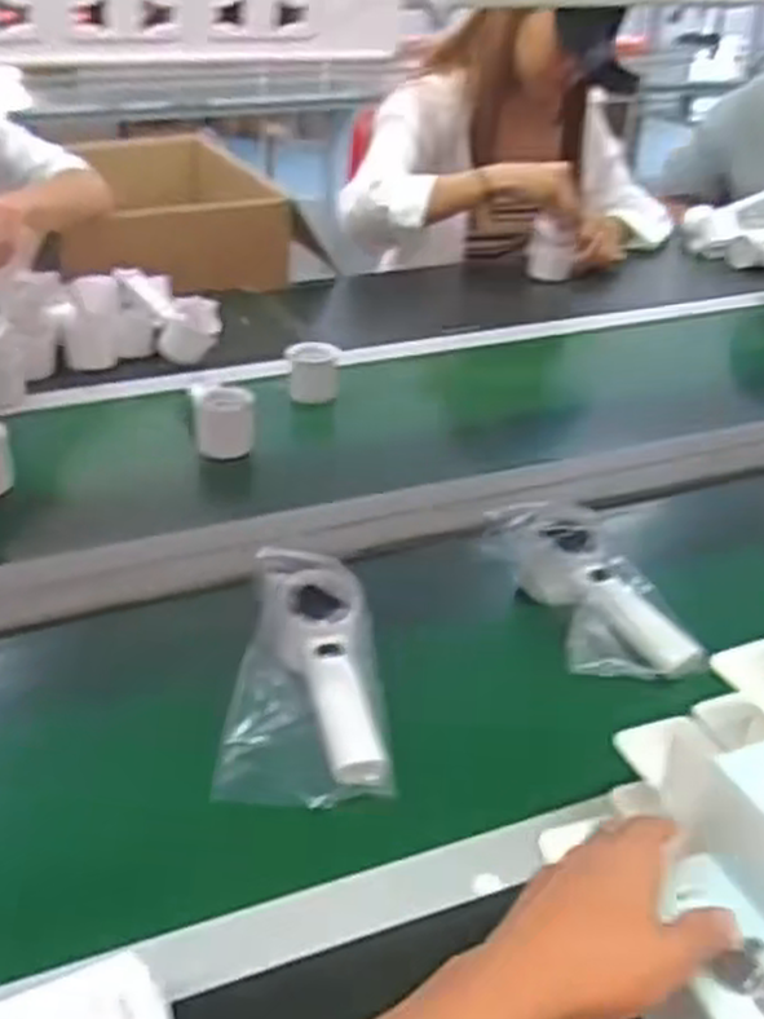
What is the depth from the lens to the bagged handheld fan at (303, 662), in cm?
68.4
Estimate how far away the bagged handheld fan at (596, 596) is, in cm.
77.6
